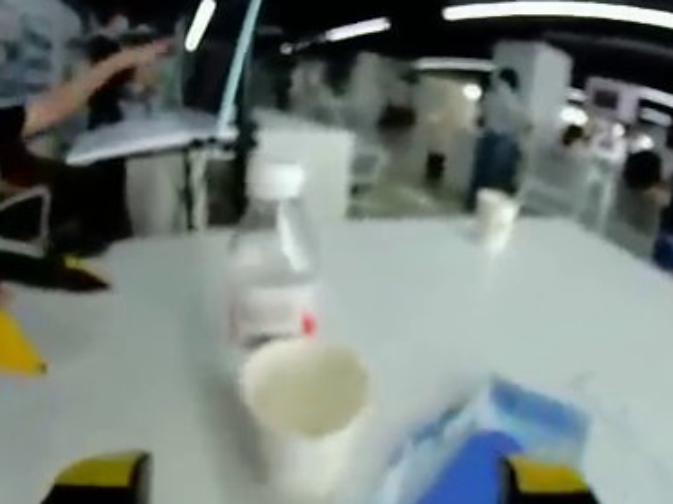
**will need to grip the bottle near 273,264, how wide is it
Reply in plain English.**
50 millimetres wide.

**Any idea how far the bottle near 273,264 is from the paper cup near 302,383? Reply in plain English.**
That's roughly 76 millimetres.

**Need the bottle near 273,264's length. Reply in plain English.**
Best guess, 103 millimetres.

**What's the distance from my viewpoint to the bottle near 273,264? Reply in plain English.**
It's about 210 millimetres away.

